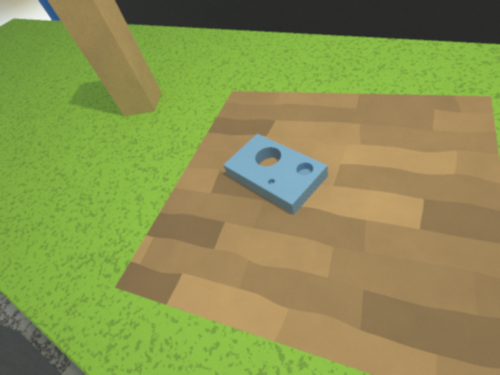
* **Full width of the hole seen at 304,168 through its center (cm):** 1.7
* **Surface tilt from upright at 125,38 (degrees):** 0
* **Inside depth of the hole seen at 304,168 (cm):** 1.0
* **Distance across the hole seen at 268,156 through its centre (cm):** 2.8
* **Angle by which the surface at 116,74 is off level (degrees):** 90
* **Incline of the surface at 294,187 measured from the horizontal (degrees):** 0
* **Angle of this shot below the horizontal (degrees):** 49
